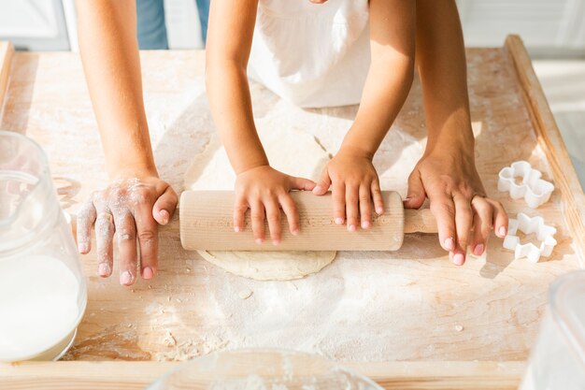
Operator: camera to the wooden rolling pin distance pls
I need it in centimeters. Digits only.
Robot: 111.1
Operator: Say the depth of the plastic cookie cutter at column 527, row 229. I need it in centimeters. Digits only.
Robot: 116.7
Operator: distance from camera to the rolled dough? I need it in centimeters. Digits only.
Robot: 124.7
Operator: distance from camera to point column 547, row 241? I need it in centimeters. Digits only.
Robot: 114.4
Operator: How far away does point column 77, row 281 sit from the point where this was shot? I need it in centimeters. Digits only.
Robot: 101.6
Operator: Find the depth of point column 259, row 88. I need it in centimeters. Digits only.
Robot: 137.3
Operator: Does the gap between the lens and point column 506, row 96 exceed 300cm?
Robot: no
